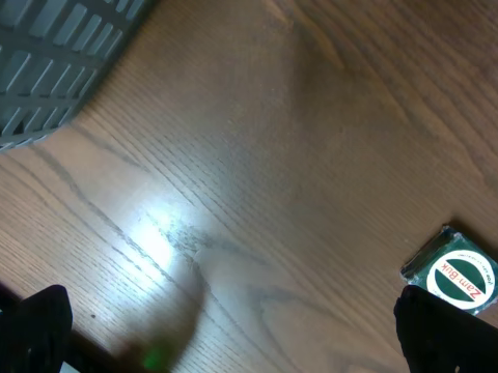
Operator: right shift needed to reach the green pack at (451, 268)? Write 1 for yes and 0 for no.
Robot: 1
Operator: 0.2 m forward along the gripper axis — would that still leave it short of the green pack at (451, 268)? Write 1 for yes and 0 for no.
Robot: 0
